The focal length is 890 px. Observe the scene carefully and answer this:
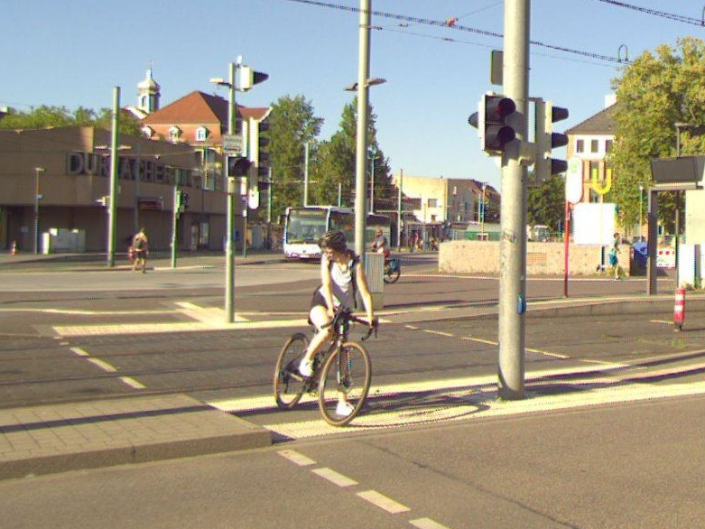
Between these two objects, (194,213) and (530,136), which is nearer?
(530,136)

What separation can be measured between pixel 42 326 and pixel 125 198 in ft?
158

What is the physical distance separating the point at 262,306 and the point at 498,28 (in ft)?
35.2

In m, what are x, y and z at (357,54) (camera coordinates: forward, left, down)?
(19.52, -0.16, -4.44)

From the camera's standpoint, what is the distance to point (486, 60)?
9.03 metres

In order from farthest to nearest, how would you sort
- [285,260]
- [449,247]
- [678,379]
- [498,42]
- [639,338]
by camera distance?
[285,260] → [449,247] → [639,338] → [678,379] → [498,42]

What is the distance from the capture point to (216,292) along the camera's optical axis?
21.0 meters

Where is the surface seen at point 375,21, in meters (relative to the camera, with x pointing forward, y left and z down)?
(19.69, -0.55, -5.20)

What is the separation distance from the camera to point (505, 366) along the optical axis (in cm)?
897

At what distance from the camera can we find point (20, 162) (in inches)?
2342

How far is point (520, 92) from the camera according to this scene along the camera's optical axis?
8.85m

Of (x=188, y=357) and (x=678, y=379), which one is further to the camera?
(x=188, y=357)

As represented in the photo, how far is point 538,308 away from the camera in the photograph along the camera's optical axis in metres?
19.3

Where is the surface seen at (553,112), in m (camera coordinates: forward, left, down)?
(9.08, -2.11, -1.54)

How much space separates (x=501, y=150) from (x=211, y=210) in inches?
2639

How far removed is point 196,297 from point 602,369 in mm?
11183

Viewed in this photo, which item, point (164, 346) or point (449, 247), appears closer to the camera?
point (164, 346)

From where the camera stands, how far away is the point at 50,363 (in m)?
11.6

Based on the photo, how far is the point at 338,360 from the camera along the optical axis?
8.29 m

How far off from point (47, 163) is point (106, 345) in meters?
48.4

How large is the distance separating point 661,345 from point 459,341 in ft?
10.3

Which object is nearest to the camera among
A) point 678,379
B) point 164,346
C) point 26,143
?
point 678,379

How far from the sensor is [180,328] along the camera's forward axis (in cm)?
1554
